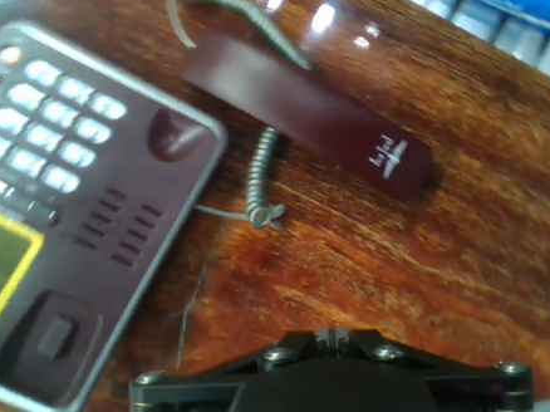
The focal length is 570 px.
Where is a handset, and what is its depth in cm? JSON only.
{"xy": [313, 118], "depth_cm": 39.3}
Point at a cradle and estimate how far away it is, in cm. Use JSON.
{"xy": [126, 231], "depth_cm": 36.2}
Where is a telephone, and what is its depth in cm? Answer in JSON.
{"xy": [50, 199], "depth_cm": 35.5}
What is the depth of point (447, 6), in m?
0.45
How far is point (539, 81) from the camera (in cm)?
45.2
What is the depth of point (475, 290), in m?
0.44
